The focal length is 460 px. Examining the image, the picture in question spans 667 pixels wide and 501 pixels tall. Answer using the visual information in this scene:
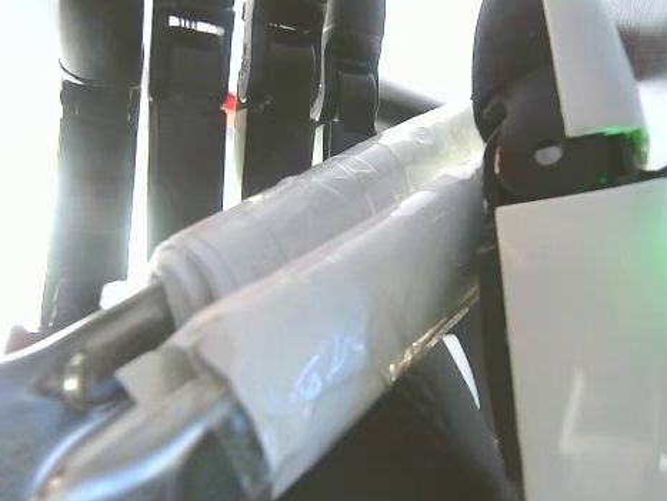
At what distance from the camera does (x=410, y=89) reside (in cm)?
25.8

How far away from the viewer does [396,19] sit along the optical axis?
202mm

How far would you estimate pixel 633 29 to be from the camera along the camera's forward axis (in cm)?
15.6

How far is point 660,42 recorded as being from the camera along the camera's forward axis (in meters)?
0.156
